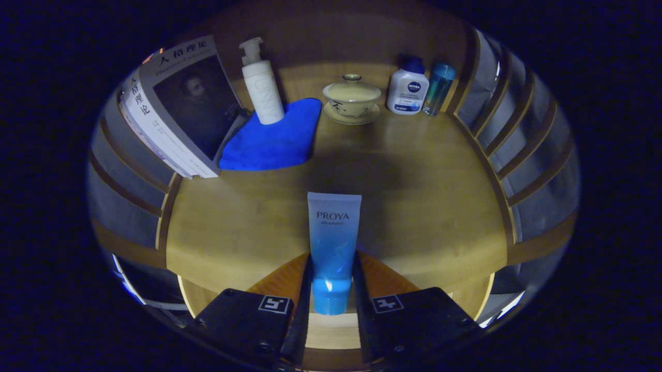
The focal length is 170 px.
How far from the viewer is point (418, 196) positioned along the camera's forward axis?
176 millimetres

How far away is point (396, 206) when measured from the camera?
6.73 inches

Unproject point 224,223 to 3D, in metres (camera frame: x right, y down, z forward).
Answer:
(-0.136, 0.049, 0.166)

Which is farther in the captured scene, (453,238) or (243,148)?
(243,148)

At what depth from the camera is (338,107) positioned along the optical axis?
0.203 metres

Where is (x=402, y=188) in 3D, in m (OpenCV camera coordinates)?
(0.077, 0.000, 0.182)

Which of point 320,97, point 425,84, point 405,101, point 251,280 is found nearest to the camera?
point 251,280

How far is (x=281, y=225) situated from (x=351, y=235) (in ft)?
0.281

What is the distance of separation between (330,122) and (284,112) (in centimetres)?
8.4

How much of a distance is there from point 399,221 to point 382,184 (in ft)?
0.172

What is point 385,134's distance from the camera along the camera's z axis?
229 mm

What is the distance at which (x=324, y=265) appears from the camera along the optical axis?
11.6 cm

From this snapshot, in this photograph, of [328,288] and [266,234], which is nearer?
[328,288]

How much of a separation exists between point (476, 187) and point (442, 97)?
0.193 meters

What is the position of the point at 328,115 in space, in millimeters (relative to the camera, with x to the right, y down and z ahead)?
(-12, -132, 240)

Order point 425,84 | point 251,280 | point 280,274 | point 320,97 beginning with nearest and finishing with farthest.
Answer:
point 280,274 < point 251,280 < point 425,84 < point 320,97

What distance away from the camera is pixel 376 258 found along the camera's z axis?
0.474ft

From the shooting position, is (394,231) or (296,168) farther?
(296,168)

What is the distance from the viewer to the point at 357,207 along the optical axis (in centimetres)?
11.6

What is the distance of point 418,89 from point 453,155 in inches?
5.22

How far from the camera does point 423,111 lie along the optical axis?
10.13 inches

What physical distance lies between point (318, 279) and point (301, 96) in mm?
305

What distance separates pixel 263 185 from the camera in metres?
0.192
